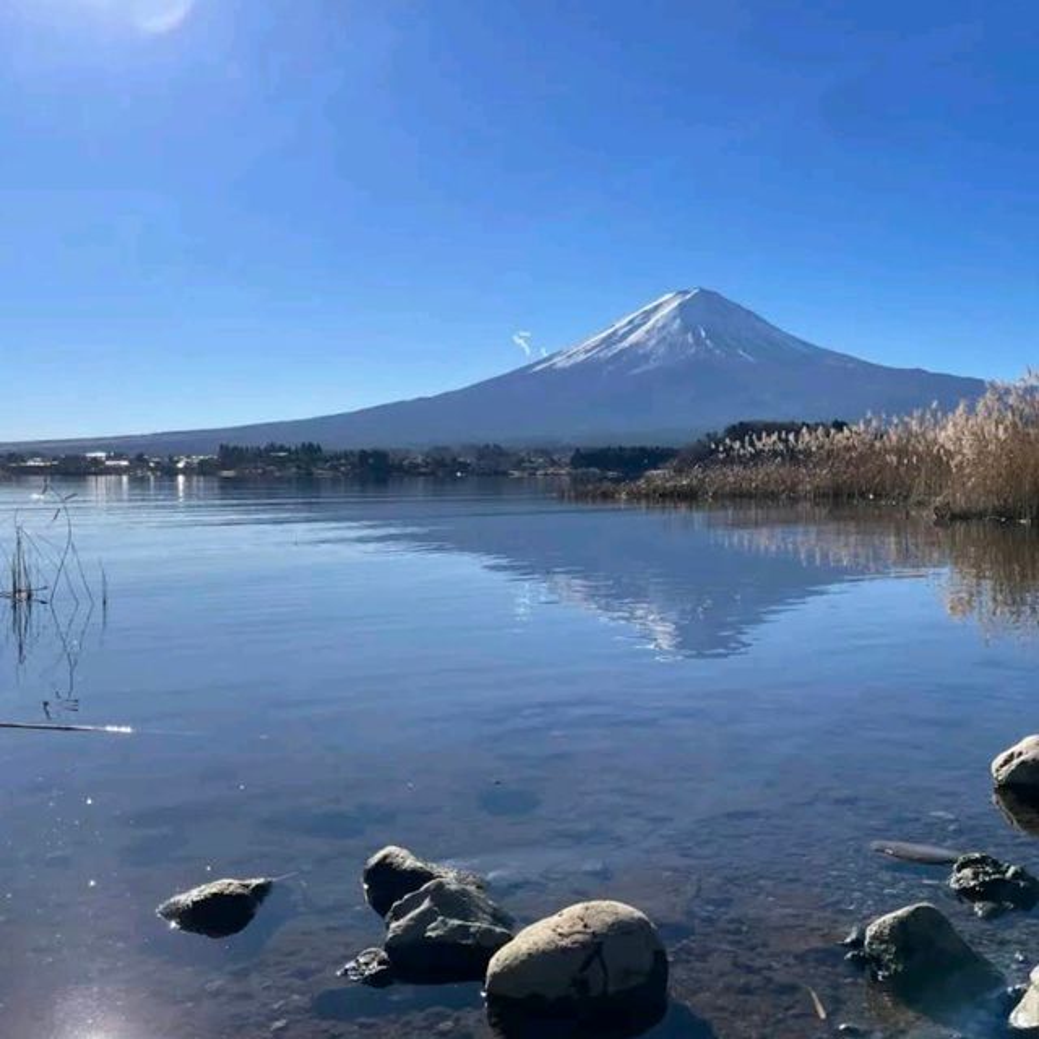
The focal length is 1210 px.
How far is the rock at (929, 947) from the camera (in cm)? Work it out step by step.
Edge pixels: (862, 956), (979, 956)
True size ≈ 28.8 cm
Apparent size = 979 − 862 = 117 px
Distance = focal length × true size ÷ apparent size = 1210 × 28.8 ÷ 117 = 297.8 cm
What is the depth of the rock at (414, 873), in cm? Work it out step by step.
Edge pixels: (372, 910), (481, 880)
True size ≈ 31.8 cm
Apparent size = √((481 − 372)² + (910 − 880)²) = 113 px
Distance = focal length × true size ÷ apparent size = 1210 × 31.8 ÷ 113 = 340.5 cm
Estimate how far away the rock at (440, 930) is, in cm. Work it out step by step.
Edge pixels: (384, 932), (513, 932)
True size ≈ 32.6 cm
Apparent size = 513 − 384 = 129 px
Distance = focal length × true size ÷ apparent size = 1210 × 32.6 ÷ 129 = 305.8 cm
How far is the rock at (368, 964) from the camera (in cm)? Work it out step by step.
Edge pixels: (337, 971), (392, 971)
True size ≈ 13.7 cm
Apparent size = 392 − 337 = 55 px
Distance = focal length × true size ÷ apparent size = 1210 × 13.7 ÷ 55 = 301.4 cm
